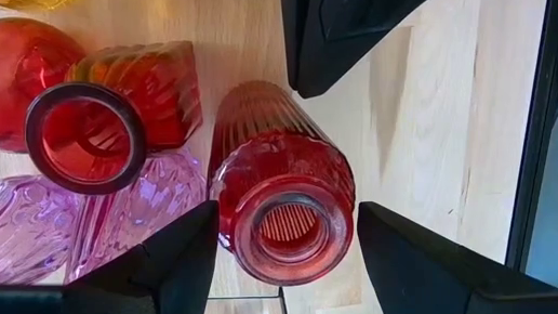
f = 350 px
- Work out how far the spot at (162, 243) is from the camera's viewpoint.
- Roughly 74 millimeters from the viewpoint.
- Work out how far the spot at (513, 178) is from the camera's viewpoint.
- Roughly 318 millimeters from the viewpoint.
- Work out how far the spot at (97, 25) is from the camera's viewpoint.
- Roughly 234 millimeters from the viewpoint.
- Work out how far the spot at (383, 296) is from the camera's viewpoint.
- Roughly 92 millimeters from the viewpoint.
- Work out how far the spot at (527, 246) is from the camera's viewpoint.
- Roughly 341 millimeters from the viewpoint.
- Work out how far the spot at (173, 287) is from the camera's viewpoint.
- Roughly 65 millimeters from the viewpoint.
